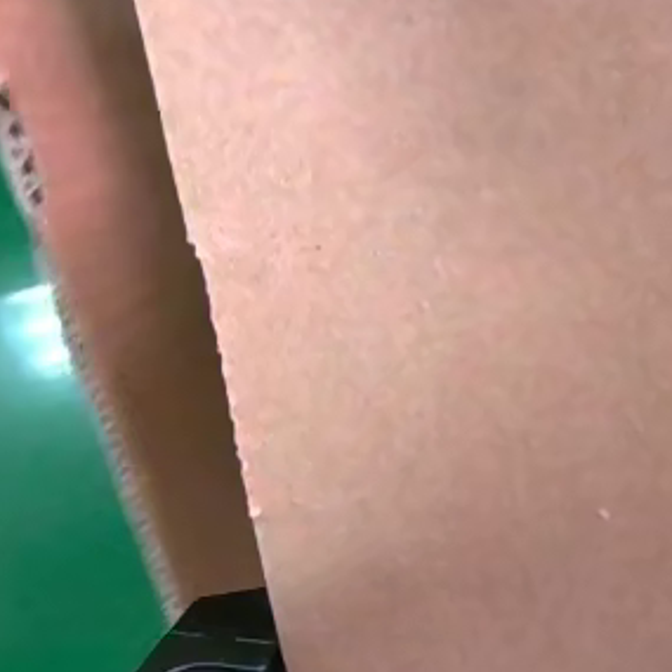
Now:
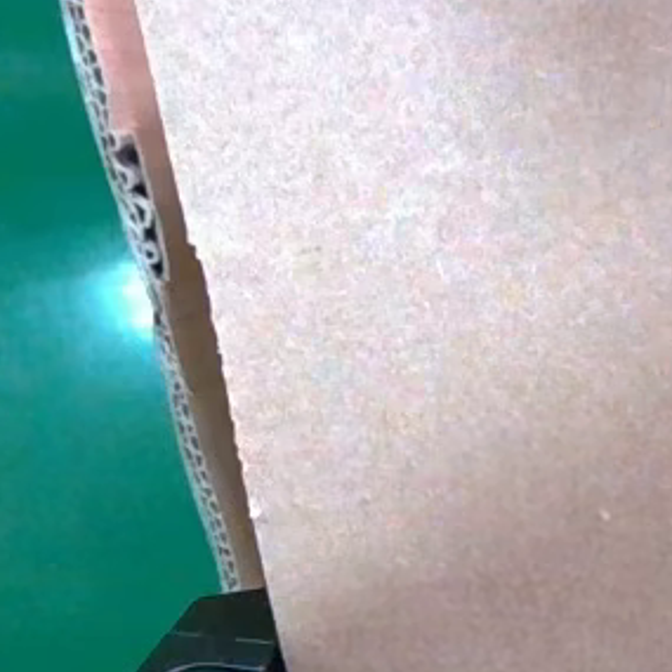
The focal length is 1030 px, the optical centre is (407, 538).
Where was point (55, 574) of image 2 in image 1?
out of view
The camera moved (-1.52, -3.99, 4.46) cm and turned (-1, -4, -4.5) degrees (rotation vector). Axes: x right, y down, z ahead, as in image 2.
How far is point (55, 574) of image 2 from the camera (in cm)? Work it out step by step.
Same point in image 1: out of view, so can't triangulate
Estimated depth ~ 173.7 cm
